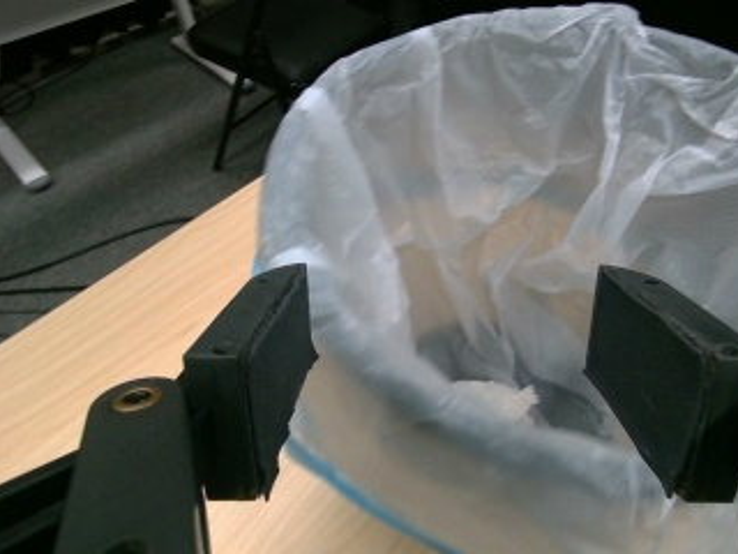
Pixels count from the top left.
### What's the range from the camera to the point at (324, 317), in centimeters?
12.5

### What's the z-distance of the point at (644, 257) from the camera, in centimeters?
27.6

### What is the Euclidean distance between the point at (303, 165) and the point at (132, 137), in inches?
71.3

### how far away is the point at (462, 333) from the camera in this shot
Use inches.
13.4

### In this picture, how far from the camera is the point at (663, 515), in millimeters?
104

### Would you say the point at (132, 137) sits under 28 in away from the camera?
No

